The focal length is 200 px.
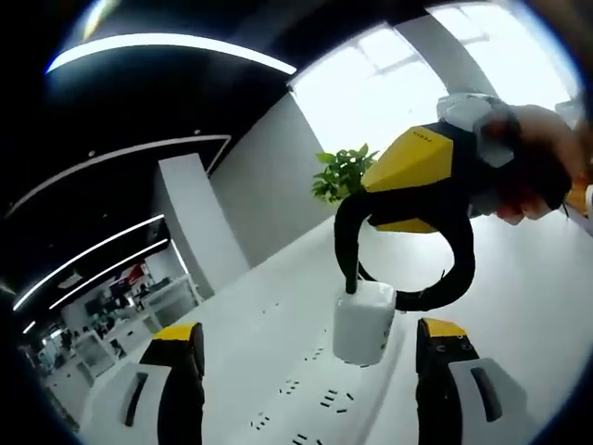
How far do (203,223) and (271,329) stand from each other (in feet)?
8.433

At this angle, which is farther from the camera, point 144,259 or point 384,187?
point 144,259

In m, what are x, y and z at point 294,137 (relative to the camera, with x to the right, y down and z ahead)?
(-0.145, -1.240, 2.343)

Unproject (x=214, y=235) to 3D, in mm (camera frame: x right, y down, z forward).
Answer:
(-1278, 25, 2567)

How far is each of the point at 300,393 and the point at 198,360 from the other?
0.137 meters

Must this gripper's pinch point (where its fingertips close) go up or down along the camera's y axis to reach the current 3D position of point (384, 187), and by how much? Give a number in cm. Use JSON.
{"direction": "up", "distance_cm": 7.1}

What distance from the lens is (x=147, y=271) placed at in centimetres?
358.4

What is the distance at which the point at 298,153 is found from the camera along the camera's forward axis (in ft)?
7.856

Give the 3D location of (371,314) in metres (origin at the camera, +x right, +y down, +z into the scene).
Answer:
(0.034, 0.043, 0.093)

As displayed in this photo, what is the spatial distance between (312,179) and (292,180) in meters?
0.303

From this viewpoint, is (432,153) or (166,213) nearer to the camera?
(432,153)

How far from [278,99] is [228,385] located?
2.889 metres

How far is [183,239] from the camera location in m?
2.299

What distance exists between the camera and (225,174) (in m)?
3.136

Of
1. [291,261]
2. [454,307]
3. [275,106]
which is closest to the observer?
[454,307]

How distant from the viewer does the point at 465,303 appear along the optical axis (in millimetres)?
148

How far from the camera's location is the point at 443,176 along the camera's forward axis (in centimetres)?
6.9

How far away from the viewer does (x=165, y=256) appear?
3.949m

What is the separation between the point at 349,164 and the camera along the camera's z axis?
0.813m

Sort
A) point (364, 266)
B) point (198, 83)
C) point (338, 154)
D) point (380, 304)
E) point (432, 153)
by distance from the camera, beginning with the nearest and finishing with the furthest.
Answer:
point (432, 153) < point (380, 304) < point (364, 266) < point (338, 154) < point (198, 83)

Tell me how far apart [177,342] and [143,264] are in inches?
208.95

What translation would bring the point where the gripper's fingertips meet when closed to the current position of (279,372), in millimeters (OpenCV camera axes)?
(-29, 120, 72)

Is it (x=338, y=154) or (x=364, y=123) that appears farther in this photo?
(x=364, y=123)

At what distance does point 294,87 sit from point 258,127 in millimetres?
780

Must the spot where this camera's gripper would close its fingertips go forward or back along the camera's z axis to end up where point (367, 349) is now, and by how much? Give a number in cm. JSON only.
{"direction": "back", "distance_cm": 2.9}

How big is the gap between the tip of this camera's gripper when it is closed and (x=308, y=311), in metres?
0.213

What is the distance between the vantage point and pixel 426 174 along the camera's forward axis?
72mm
